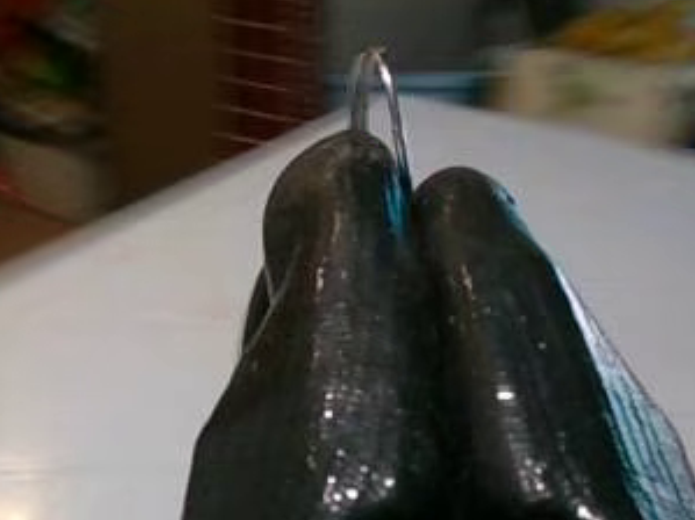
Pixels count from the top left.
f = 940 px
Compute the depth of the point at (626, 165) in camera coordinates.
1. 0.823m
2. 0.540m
1
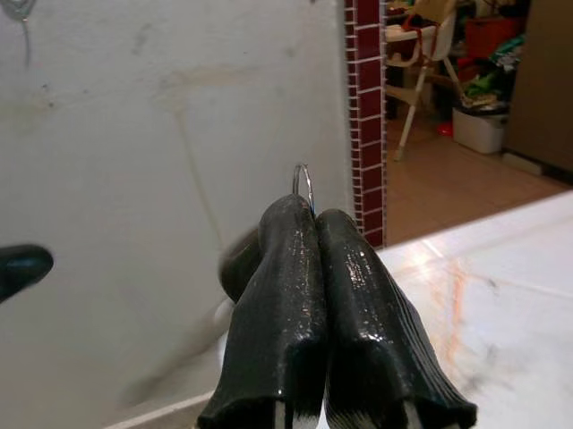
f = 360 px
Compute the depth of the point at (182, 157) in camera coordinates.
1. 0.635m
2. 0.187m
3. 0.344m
1
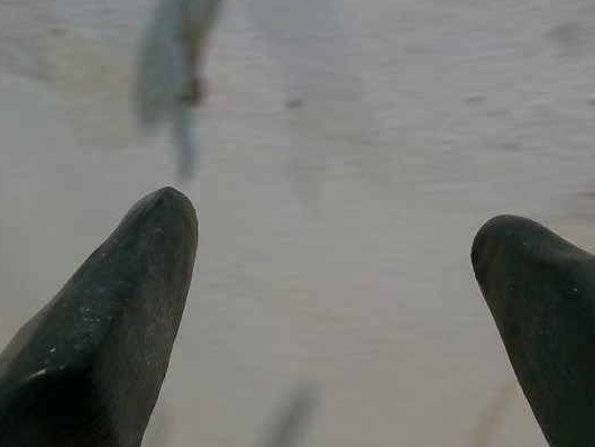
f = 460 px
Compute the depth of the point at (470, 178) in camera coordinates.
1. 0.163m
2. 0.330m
1
